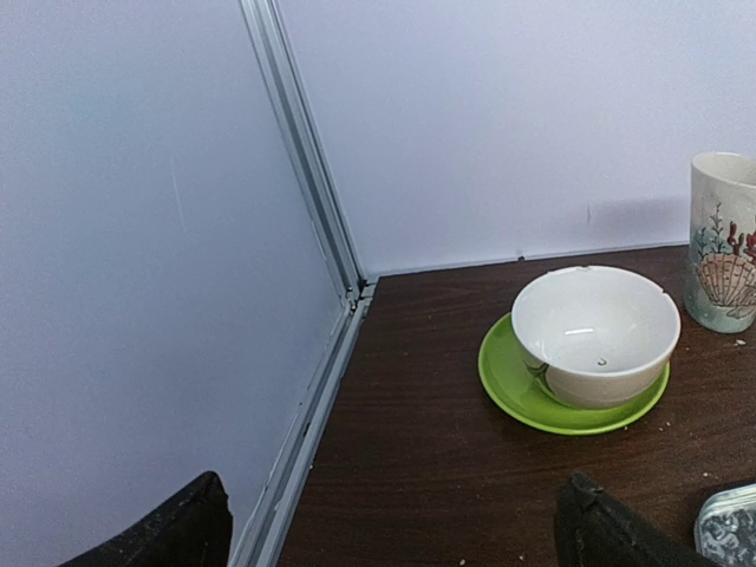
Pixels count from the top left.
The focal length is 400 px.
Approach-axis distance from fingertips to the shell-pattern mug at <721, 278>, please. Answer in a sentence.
Measured along the approach axis, the fingertips are short of the shell-pattern mug at <721, 278> by 0.165 meters.
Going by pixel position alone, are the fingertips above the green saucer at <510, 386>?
No.
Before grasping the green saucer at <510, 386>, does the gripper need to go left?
no
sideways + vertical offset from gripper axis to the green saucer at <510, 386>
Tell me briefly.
You'd move 0.087 meters right and 0.089 meters down.
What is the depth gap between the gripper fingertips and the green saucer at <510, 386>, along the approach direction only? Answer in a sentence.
The gripper's remaining advance to be level with the green saucer at <510, 386> is 0.162 meters.
